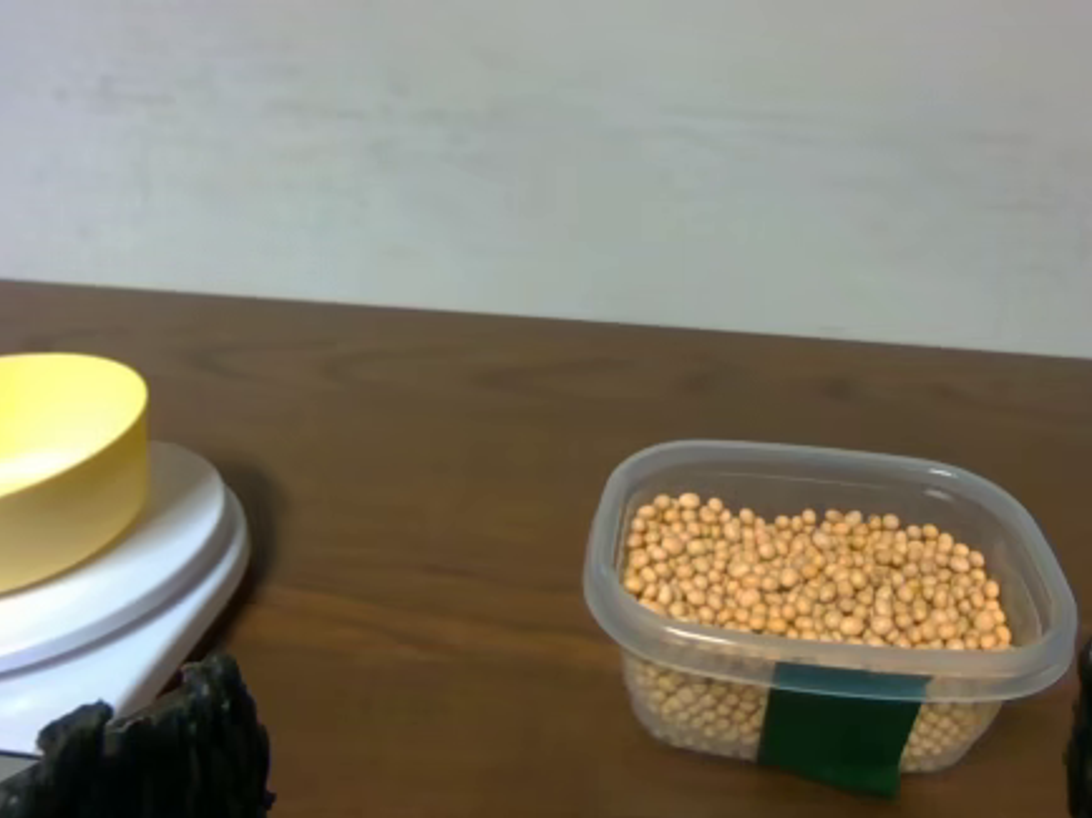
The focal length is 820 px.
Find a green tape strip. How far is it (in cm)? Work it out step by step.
Pixel: (836, 738)
Endpoints: (768, 712), (907, 738)
Span in pixels = sqrt((907 - 768)^2 + (738 - 712)^2) = 141 px
True span: about 4.6 cm
Distance from the camera = focal length * true span / span in pixels = 820 * 4.6 / 141 = 26.8 cm
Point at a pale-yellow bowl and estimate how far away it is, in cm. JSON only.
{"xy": [1, 461], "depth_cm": 34.3}
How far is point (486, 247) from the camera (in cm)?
59.9
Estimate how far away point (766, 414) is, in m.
0.511
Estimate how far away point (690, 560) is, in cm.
30.3
